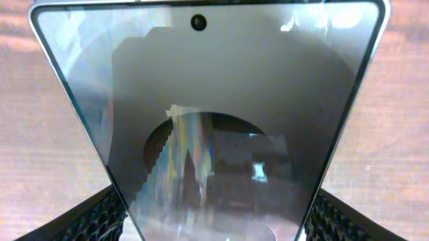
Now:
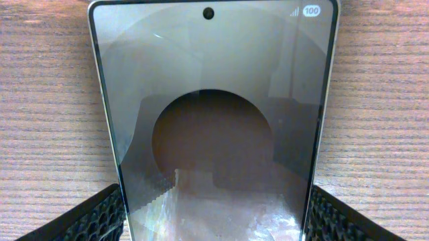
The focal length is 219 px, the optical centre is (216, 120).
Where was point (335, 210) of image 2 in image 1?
on the gripper
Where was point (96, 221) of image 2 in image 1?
on the gripper
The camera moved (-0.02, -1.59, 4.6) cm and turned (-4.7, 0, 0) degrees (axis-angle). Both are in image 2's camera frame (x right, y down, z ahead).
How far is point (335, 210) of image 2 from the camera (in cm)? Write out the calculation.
Match in image 1: it moves with the camera, so can't triangulate
Estimated depth ≈ 7.4 cm
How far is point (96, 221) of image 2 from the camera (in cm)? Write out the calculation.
Match in image 1: it moves with the camera, so can't triangulate
Estimated depth ≈ 7.7 cm
